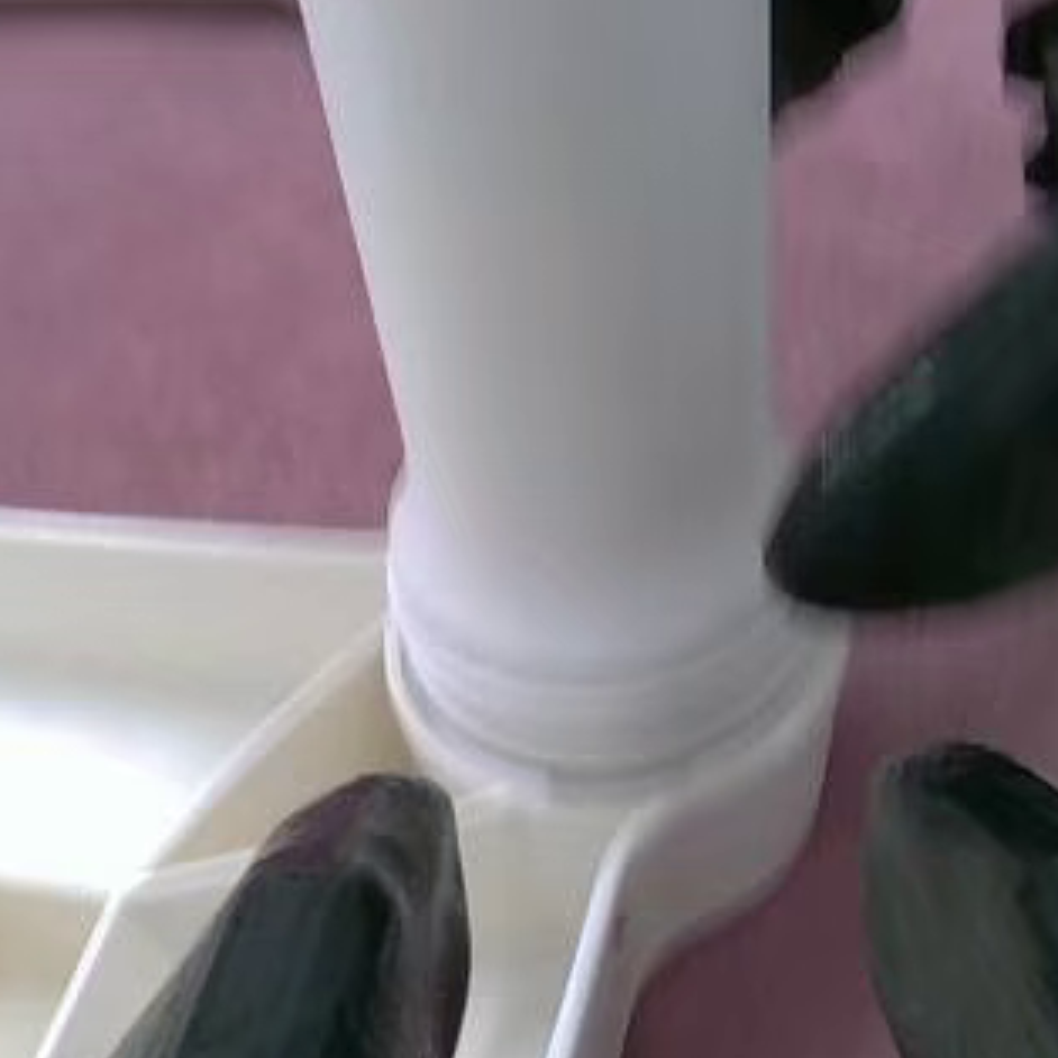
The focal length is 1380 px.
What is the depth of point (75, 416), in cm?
28.2
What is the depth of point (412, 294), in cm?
12.7
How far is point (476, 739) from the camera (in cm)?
16.4
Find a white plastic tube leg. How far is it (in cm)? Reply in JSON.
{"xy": [540, 62], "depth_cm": 10.8}
